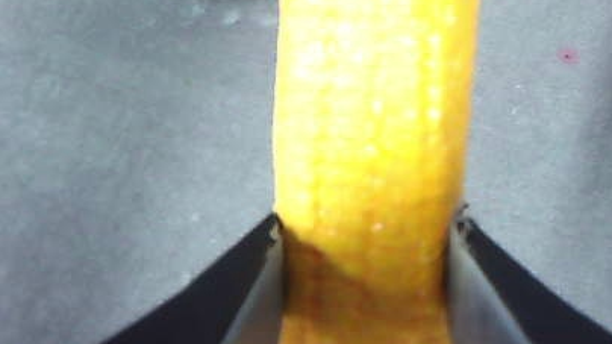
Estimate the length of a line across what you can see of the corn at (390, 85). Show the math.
Actual size ≈ 3.4 cm
Edges: (276, 81), (471, 88)
Size in the image = √((471 − 276)² + (88 − 81)²) = 195 px
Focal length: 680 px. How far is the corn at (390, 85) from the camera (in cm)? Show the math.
Distance from the camera = focal length × actual size / size in the image = 680 × 3.4 / 195 = 11.9 cm
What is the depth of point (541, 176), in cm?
36.3
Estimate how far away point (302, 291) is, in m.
0.122
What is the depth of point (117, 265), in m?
0.373
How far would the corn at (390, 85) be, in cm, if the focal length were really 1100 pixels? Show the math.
Distance from the camera = focal length × actual size / size in the image = 1100 × 3.4 / 195 = 19.2 cm
